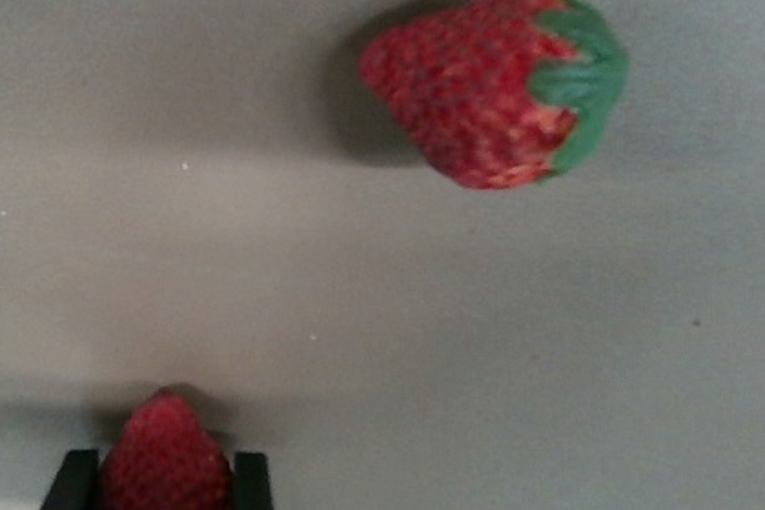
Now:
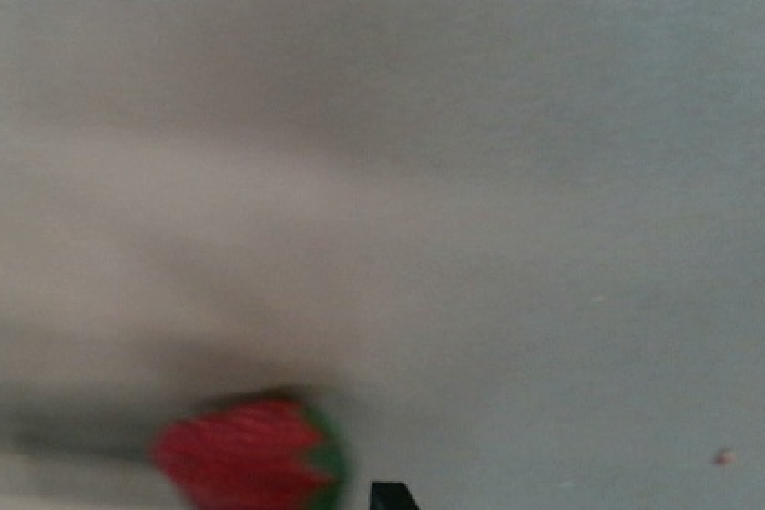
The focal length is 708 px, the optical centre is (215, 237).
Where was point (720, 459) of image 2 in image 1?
out of view
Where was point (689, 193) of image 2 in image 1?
out of view
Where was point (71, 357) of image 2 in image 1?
[249, 3]
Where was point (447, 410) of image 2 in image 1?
[723, 21]
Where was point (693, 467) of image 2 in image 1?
out of view
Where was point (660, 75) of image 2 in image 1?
out of view
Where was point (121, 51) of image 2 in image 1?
out of view
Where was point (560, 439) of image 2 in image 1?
out of view
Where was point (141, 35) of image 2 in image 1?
out of view
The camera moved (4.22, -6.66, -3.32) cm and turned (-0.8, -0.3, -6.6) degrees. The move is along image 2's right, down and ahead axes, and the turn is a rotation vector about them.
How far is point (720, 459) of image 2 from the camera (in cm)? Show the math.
Match in image 1: out of view, so can't triangulate
Depth ~ 15.6 cm
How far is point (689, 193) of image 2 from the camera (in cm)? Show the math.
Match in image 1: out of view, so can't triangulate
Depth ~ 12.9 cm
